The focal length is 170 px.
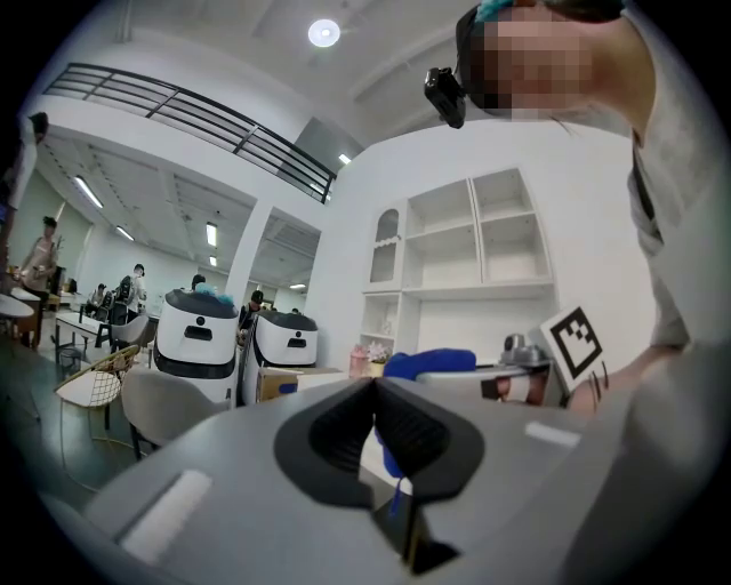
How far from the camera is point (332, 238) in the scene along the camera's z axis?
2.08m

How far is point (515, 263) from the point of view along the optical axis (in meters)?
0.75

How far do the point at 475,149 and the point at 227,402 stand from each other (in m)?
2.23

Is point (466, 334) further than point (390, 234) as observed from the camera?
No

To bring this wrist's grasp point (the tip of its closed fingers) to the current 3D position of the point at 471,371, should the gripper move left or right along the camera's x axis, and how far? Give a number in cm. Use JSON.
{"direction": "right", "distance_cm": 9.1}

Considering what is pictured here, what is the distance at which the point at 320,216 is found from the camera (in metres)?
2.35

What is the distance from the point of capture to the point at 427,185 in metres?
1.27

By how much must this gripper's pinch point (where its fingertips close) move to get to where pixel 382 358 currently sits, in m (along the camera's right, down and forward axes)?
(0.059, 0.307, 0.788)

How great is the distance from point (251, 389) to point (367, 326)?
1056 millimetres

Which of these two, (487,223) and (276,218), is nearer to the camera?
(487,223)

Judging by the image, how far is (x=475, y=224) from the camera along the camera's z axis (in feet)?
2.35

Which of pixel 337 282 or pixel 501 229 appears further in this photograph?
pixel 337 282

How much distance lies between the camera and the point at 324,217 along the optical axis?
2404mm

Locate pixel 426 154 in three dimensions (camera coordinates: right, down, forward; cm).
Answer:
(54.9, -133.1, 136.1)

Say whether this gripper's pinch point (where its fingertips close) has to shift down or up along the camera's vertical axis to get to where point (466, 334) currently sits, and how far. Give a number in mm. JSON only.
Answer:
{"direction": "down", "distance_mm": 175}

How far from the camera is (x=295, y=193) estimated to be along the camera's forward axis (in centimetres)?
205.2

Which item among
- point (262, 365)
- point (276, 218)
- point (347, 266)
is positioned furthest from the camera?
point (276, 218)

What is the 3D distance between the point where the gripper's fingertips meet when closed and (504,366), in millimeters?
155

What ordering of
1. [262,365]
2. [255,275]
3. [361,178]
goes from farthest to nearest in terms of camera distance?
[255,275] > [361,178] > [262,365]

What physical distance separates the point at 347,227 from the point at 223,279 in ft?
15.93

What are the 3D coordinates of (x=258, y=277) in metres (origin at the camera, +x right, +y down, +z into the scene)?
(-4.111, -0.555, 5.712)

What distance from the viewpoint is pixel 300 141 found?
299.5 cm

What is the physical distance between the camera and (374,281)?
1.05m

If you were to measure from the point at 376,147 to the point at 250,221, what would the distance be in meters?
1.97

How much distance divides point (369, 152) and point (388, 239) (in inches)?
80.38

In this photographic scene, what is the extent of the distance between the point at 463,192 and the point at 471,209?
0.492ft

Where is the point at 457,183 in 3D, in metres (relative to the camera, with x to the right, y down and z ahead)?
(0.505, -0.628, 0.833)
